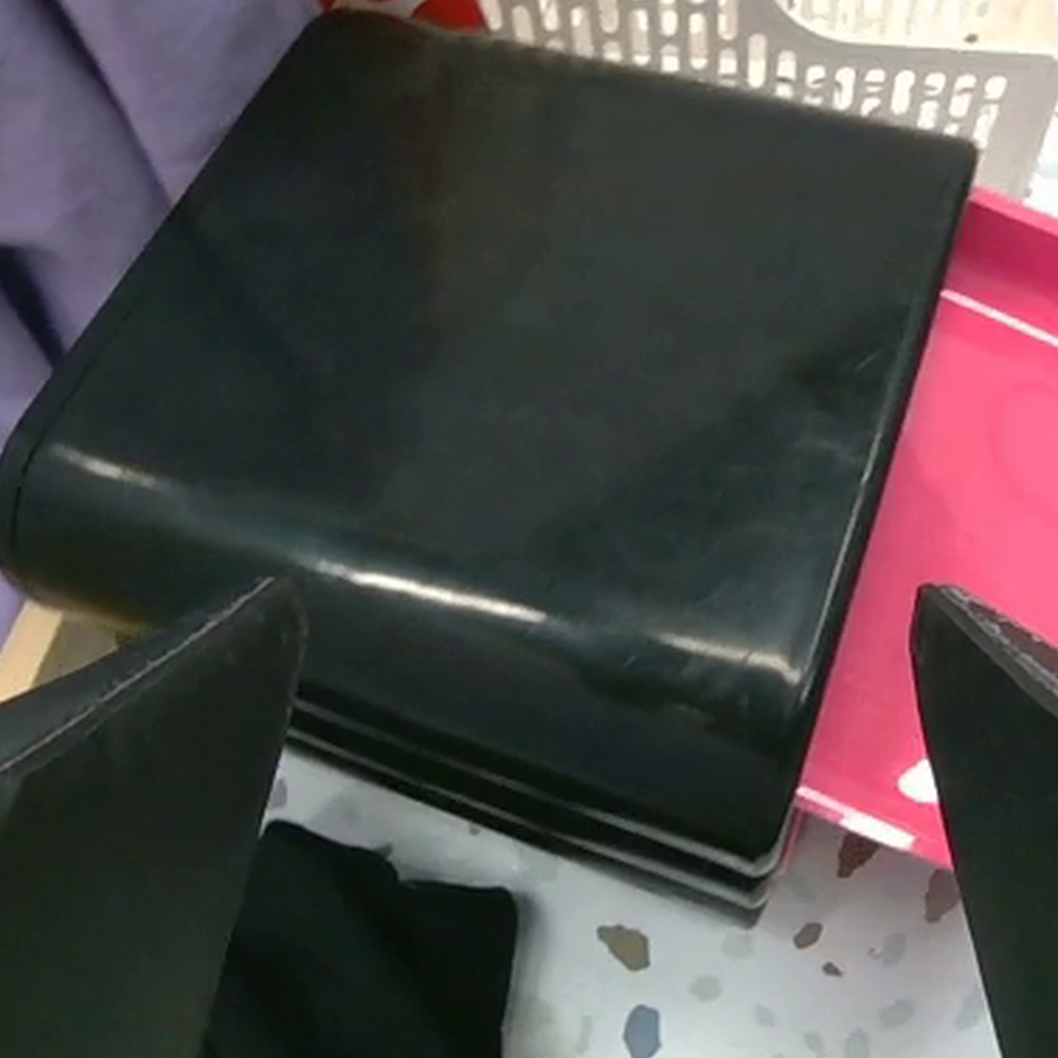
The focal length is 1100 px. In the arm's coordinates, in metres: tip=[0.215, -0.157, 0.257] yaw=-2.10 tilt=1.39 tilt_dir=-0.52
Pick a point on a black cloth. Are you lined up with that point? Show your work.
Black cloth: pixel (361, 980)
Spot straight below the gripper: (651, 762)
Error right in the image ≈ -0.089 m
Error up in the image ≈ -0.029 m
Image right, in the arm's axes = (cos(yaw), sin(yaw)) = (cos(-2.10), sin(-2.10)) = (-0.505, -0.863)
Image up, in the arm's axes = (-sin(yaw), cos(yaw)) = (0.863, -0.505)
Move = error right * image right + error up * image up = -0.089 * (-0.505, -0.863) + (-0.029) * (0.863, -0.505) = (0.020, 0.091) m
New position = tip + move = (0.215, -0.157) + (0.020, 0.091) = (0.235, -0.066) m
Distance to move = sqrt(0.020^2 + 0.091^2) = 0.093 m
Lined up (within 0.02 m)? 0.093 >= 0.02, so no
